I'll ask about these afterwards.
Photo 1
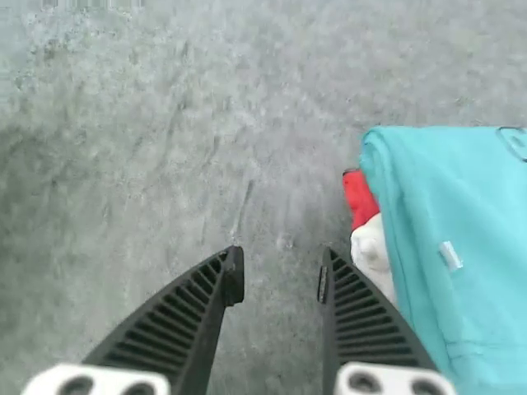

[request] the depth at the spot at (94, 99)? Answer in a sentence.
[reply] From where the picture was taken, the spot at (94, 99) is about 0.308 m away.
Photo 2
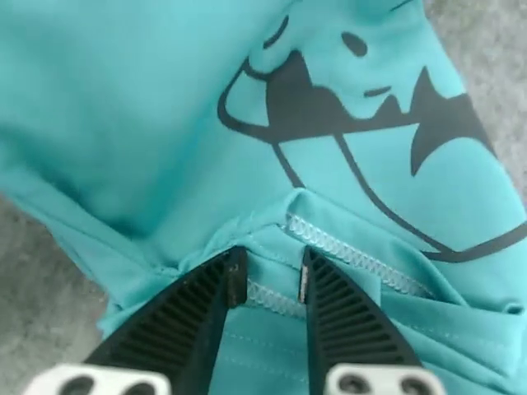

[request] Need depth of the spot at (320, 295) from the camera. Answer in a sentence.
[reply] From the viewpoint of this photo, the spot at (320, 295) is 0.109 m away.
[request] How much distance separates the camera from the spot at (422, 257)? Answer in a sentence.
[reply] From the lens, the spot at (422, 257) is about 0.134 m away.
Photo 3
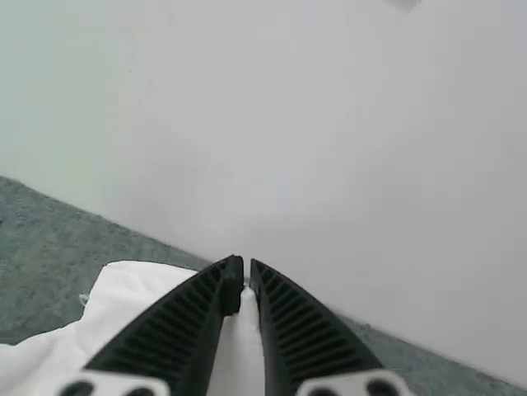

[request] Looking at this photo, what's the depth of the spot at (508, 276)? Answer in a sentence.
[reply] The estimated depth of the spot at (508, 276) from the camera is 0.379 m.
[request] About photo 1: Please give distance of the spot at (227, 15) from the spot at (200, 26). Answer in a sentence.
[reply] The spot at (227, 15) and the spot at (200, 26) are 0.028 m apart.
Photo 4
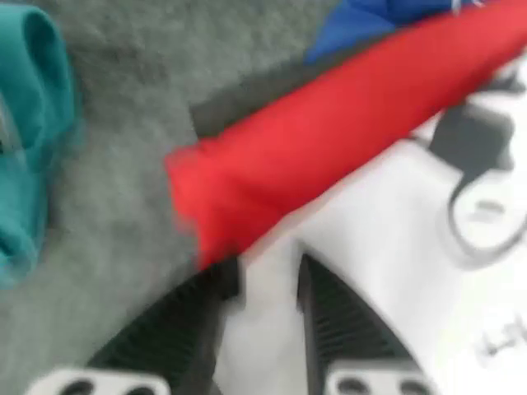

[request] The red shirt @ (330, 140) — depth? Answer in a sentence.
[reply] Along the camera's viewing axis, the red shirt @ (330, 140) is 0.152 m out.
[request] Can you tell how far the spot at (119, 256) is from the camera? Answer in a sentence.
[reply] The spot at (119, 256) has a depth from the camera of 0.181 m.
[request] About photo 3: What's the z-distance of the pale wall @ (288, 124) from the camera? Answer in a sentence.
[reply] The camera's distance to the pale wall @ (288, 124) comes out to 0.351 m.
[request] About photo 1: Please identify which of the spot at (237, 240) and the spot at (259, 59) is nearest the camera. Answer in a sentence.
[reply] Comparing the spot at (237, 240) with the spot at (259, 59), the nearer to the camera is the spot at (237, 240).
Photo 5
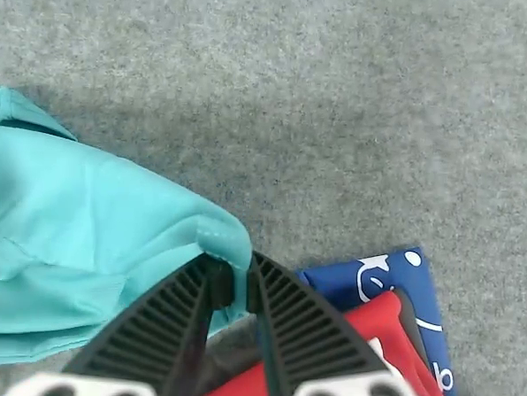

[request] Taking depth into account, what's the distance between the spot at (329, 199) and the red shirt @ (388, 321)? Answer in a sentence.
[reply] As the crow flies, the spot at (329, 199) to the red shirt @ (388, 321) is 0.091 m.
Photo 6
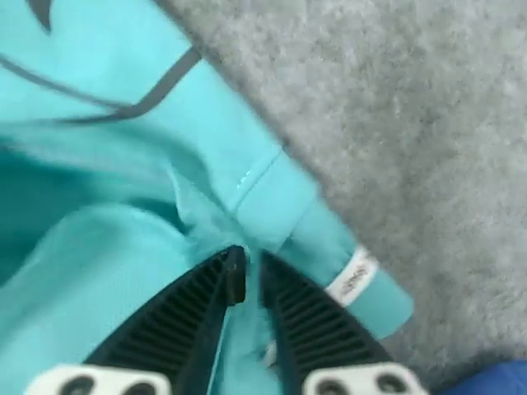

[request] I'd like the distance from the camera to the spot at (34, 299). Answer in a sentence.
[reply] The spot at (34, 299) sits 0.126 m from the camera.
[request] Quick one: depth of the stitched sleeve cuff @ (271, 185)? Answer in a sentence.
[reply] The depth of the stitched sleeve cuff @ (271, 185) is 0.135 m.
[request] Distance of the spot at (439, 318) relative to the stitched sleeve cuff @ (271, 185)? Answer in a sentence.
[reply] A string stretched from the stitched sleeve cuff @ (271, 185) to the spot at (439, 318) would measure 0.108 m.
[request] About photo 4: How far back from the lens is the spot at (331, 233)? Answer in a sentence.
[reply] The camera is separated from the spot at (331, 233) by 0.149 m.
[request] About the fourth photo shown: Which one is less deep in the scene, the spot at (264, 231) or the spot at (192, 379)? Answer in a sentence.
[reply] Of the spot at (264, 231) and the spot at (192, 379), nearest the camera position is the spot at (192, 379).
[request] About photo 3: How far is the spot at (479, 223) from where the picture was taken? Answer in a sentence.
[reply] The camera sees the spot at (479, 223) at a depth of 0.354 m.
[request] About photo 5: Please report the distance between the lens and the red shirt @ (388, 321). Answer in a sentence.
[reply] From the lens, the red shirt @ (388, 321) is about 0.223 m away.
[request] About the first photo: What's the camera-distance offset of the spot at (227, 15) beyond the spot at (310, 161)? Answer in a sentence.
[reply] The depth of the spot at (227, 15) exceeds that of the spot at (310, 161) by 0.047 m.
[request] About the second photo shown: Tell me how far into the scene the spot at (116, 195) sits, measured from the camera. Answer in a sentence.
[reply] From the lens, the spot at (116, 195) is about 0.133 m away.
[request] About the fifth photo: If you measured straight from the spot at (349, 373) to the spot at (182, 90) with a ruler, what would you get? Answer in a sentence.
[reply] Going straight from the spot at (349, 373) to the spot at (182, 90) covers 0.230 m.
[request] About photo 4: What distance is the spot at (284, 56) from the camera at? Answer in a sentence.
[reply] The depth of the spot at (284, 56) is 0.175 m.
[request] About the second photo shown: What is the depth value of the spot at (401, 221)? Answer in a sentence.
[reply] The distance from the camera to the spot at (401, 221) is 0.139 m.
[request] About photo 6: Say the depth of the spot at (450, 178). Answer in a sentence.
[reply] From the lens, the spot at (450, 178) is about 0.163 m away.
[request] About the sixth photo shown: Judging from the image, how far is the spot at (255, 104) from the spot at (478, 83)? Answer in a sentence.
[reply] A string stretched from the spot at (255, 104) to the spot at (478, 83) would measure 0.096 m.
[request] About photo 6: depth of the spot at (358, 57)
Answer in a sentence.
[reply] The spot at (358, 57) is at a depth of 0.145 m.
